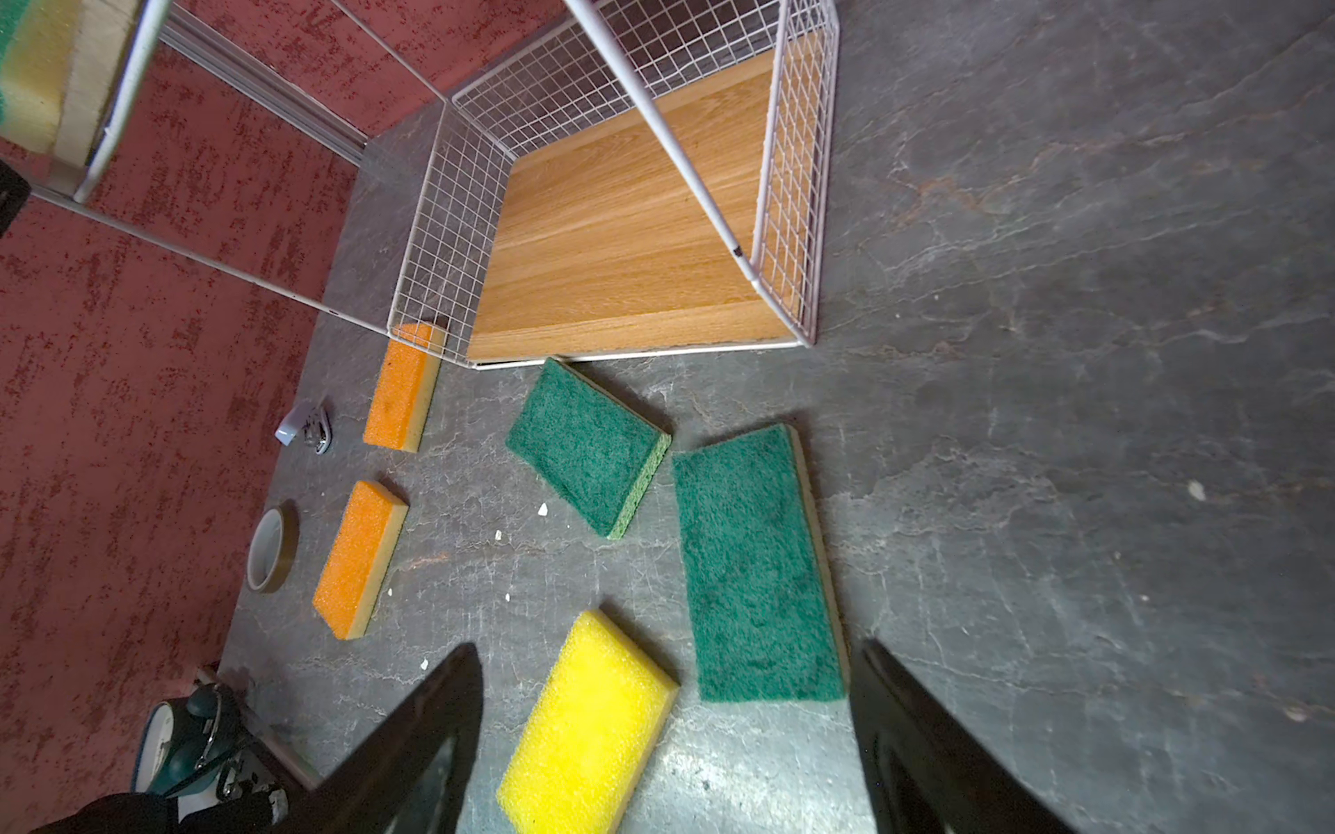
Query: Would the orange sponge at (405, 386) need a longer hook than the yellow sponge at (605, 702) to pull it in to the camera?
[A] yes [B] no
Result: [A]
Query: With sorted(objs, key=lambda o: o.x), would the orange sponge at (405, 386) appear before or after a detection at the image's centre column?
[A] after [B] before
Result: [B]
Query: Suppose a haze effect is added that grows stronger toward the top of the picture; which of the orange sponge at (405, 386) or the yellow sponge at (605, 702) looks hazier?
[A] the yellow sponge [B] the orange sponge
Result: [B]
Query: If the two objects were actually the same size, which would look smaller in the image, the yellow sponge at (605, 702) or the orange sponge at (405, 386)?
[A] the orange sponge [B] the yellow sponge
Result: [A]
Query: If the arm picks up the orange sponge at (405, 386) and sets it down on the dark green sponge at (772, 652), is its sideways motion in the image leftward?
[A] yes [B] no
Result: [B]
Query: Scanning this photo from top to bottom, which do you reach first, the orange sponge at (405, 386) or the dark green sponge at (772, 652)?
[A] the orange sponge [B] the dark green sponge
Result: [A]
